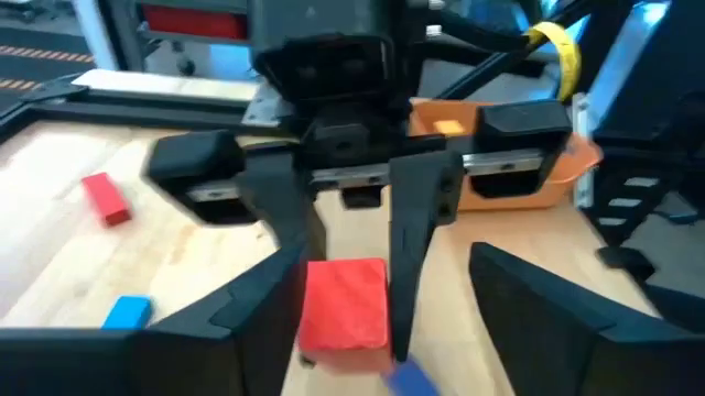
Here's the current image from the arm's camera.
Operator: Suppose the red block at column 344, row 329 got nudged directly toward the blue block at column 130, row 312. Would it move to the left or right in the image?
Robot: Left
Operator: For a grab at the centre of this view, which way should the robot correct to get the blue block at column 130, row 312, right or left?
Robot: Left
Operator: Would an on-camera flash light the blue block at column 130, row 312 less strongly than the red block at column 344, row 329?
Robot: Yes
